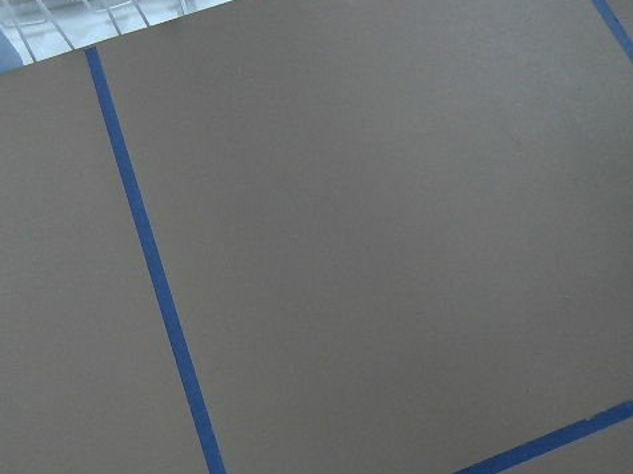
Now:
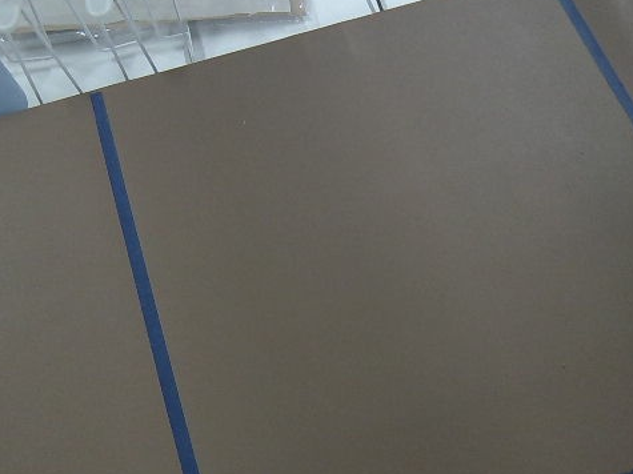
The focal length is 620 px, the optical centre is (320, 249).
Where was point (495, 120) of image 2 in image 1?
[491, 60]
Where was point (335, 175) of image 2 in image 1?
[332, 120]
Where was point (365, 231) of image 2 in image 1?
[364, 173]
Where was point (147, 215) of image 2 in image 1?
[146, 166]
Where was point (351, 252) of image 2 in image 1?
[350, 195]
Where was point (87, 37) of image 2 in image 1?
[80, 0]
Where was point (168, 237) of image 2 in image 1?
[168, 187]
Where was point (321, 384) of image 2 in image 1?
[326, 323]
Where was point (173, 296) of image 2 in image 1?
[176, 244]
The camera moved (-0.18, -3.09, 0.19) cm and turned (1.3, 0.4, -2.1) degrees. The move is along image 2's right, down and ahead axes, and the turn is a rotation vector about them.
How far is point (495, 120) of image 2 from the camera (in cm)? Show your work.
Match in image 1: (491, 60)
Lens distortion: small
With the camera's turn undone = (491, 60) rotated by (-1.3, -0.4, 2.1) degrees = (492, 82)
Shift in y = 82 − 120 = -38 px
Pixels from centre = 82 − 249 = -167 px
Depth = (focal length × move down − pixels from centre × move ahead) / shift = (620 × (-3.09) − (-167) × 0.19) / (-38) = (-1915.8 − (-31.73)) / (-38) = -1884.07 / (-38) = 49.6 cm
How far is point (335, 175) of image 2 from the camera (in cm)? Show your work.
Match in image 1: (332, 120)
Lens distortion: small
With the camera's turn undone = (332, 120) rotated by (-1.3, -0.4, 2.1) degrees = (332, 135)
Shift in y = 135 − 175 = -40 px
Pixels from centre = 135 − 249 = -114 px
Depth = (focal length × move down − pixels from centre × move ahead) / shift = (620 × (-3.09) − (-114) × 0.19) / (-40) = (-1915.8 − (-21.66)) / (-40) = -1894.14 / (-40) = 47.4 cm
